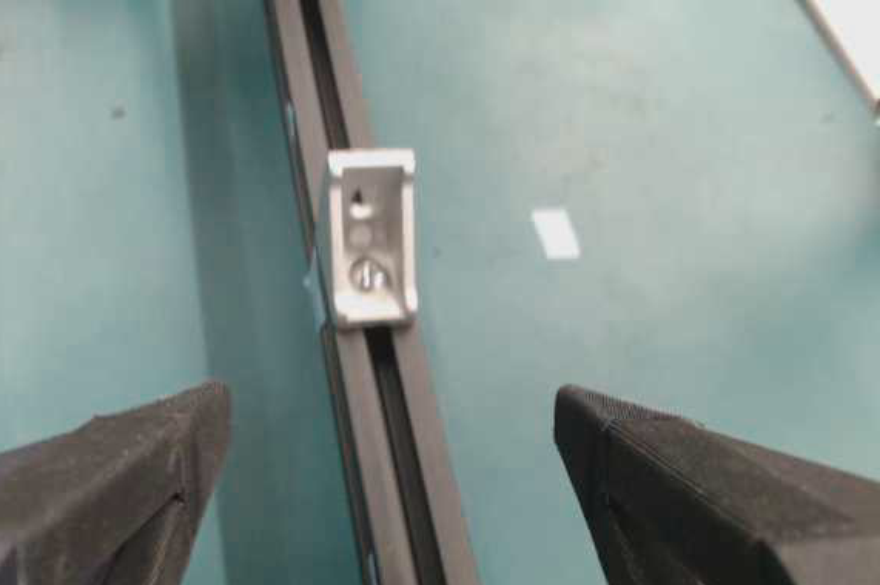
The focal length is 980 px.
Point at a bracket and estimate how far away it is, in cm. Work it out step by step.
Position in the image: (369, 237)
Endpoints: (365, 148), (369, 326)
Size in pixels = sqrt((369 - 365)^2 + (326 - 148)^2) = 178 px
Physical size: about 3.8 cm
Depth = focal length * physical size / size in pixels = 980 * 3.8 / 178 = 20.9 cm
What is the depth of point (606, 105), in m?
0.324
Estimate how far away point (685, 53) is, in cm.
34.5
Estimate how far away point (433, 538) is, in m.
0.190
